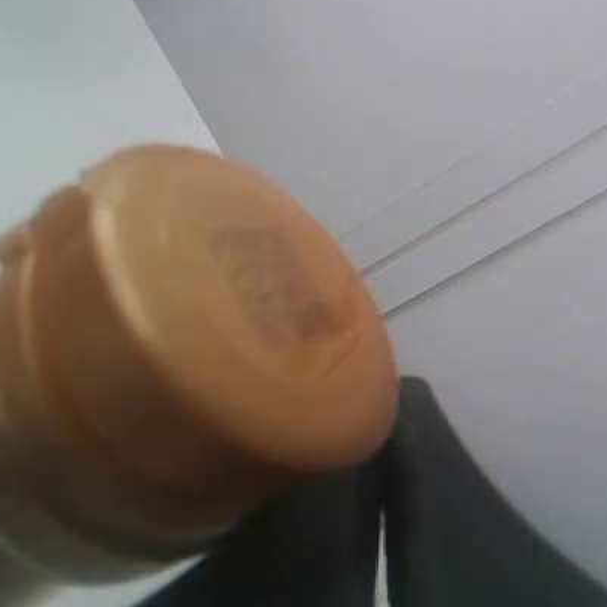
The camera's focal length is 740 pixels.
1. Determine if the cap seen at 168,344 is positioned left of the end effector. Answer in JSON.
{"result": true}
